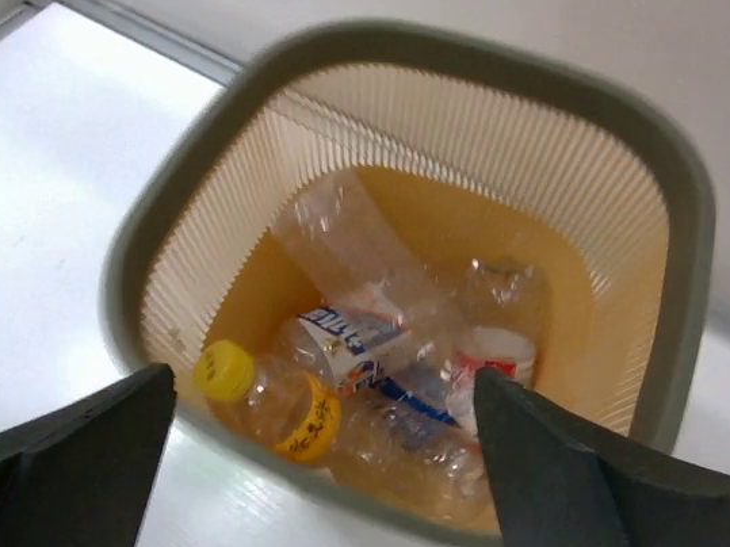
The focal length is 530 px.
how far forward along the gripper's pointing direction is the bin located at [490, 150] relative to the finger tips
Use cm.
Answer:
21.7cm
For the next grasp on the bin, shift left or shift right?
Answer:
right
